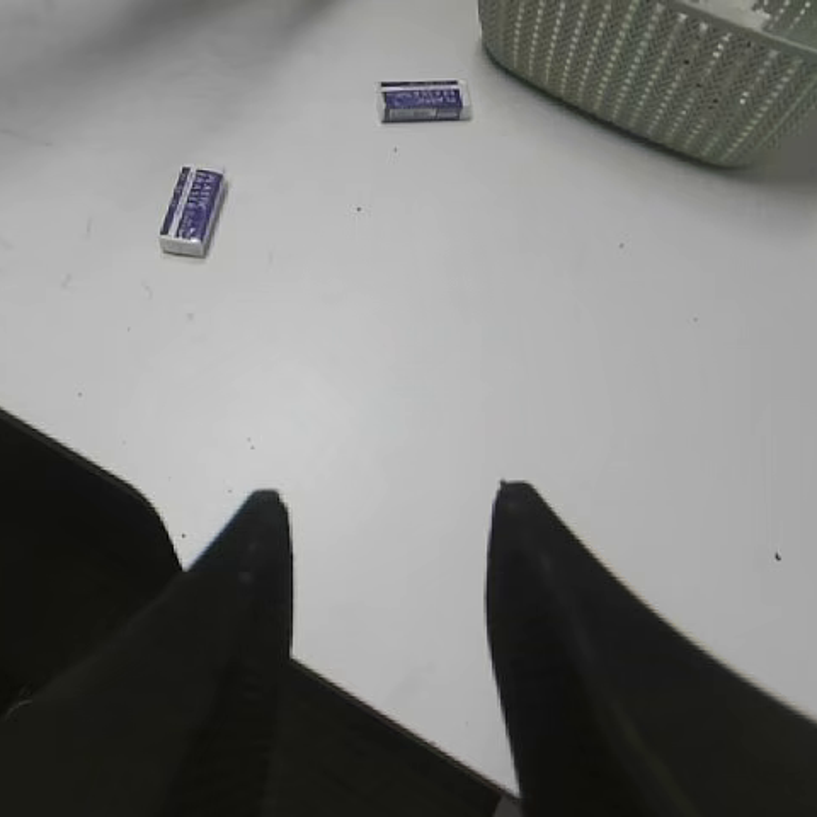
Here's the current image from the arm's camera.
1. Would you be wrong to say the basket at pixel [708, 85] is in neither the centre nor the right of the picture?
yes
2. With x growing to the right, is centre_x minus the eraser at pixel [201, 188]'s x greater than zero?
yes
